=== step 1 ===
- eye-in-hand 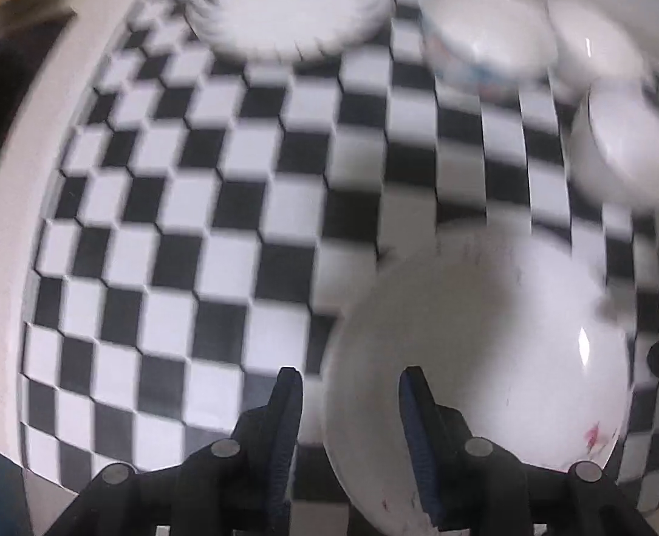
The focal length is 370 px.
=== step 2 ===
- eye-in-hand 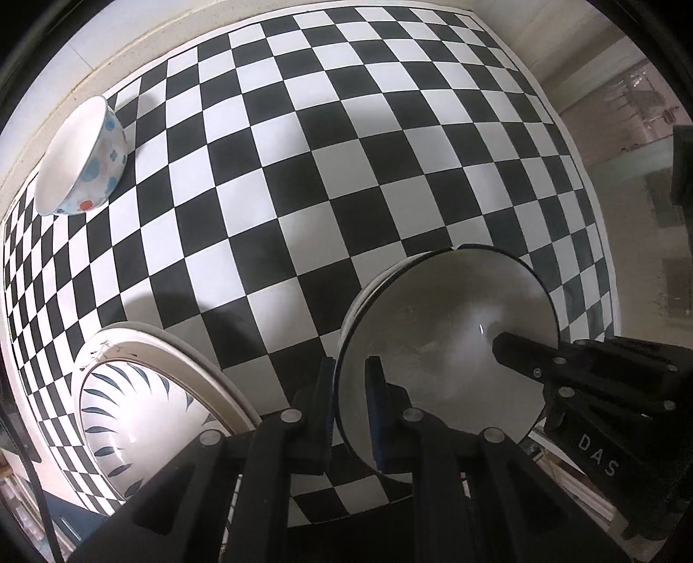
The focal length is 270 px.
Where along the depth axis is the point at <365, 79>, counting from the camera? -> 0.192 m.
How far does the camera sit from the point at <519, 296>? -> 0.129 m.
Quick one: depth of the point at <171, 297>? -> 0.182 m.
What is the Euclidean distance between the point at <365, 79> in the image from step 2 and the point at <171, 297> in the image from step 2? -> 0.258 m.
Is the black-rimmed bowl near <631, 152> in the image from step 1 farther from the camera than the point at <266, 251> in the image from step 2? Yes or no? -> Yes.
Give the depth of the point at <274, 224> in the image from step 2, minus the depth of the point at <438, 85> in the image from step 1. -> -0.128 m.
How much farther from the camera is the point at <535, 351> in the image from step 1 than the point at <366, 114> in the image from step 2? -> 0.068 m.
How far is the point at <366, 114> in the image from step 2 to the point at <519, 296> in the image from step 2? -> 0.186 m.
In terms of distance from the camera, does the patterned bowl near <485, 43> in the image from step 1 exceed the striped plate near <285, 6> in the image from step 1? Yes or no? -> No.
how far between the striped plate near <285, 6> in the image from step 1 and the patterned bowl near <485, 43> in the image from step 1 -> 0.216 m.
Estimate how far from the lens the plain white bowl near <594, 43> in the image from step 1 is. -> 0.269 m.
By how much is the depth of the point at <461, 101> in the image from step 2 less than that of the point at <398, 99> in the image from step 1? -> 0.111 m.
